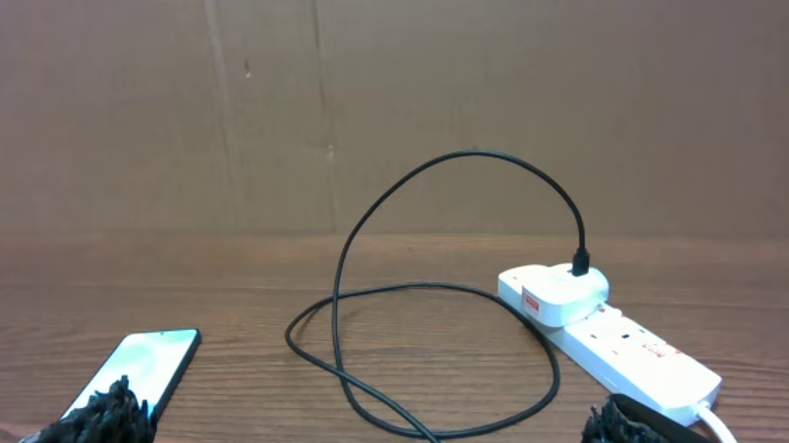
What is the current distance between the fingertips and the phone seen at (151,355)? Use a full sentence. The Euclidean distance from the gripper fingertips to the phone seen at (151,355) is 379 millimeters.
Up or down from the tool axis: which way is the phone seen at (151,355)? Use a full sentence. To aim directly at the phone seen at (151,355), the end effector must shift, in its own frame, down.
